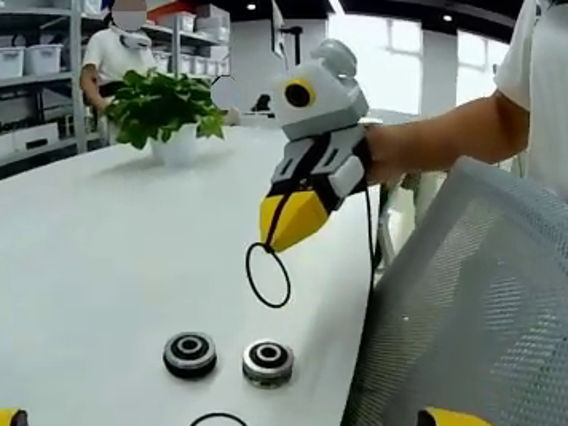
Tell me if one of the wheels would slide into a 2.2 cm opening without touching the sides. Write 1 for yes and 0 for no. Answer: 0
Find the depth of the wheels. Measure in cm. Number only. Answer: 26.4
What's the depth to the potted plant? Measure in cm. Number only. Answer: 88.0
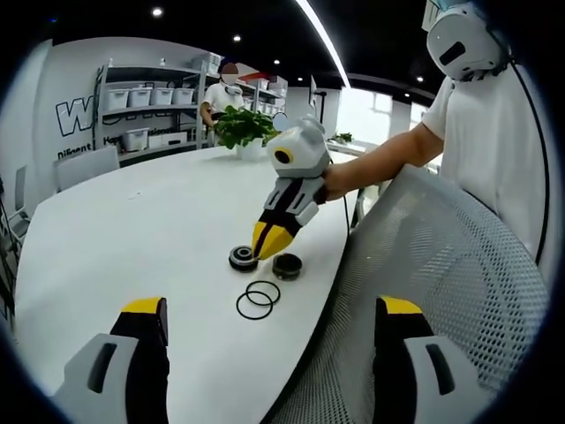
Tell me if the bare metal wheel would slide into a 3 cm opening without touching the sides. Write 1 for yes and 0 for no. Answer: 0
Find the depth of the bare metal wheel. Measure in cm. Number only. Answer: 26.0
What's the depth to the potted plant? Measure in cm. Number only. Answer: 87.8
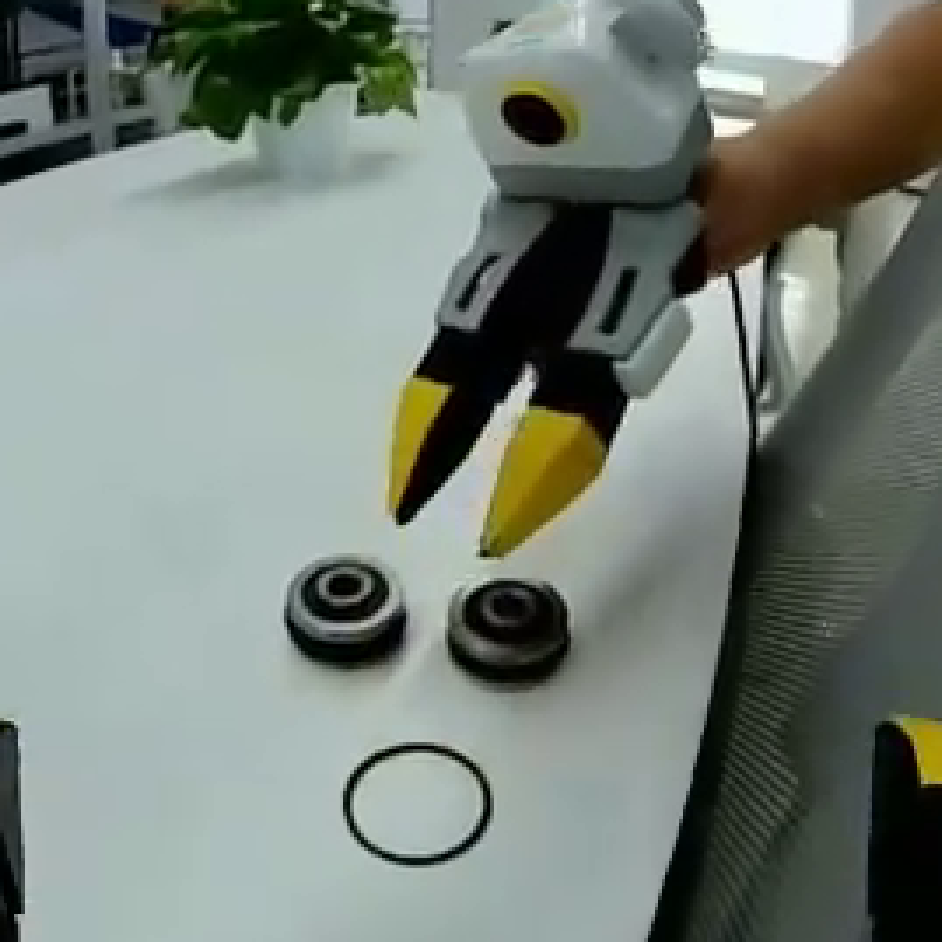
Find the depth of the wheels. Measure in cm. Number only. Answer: 24.9
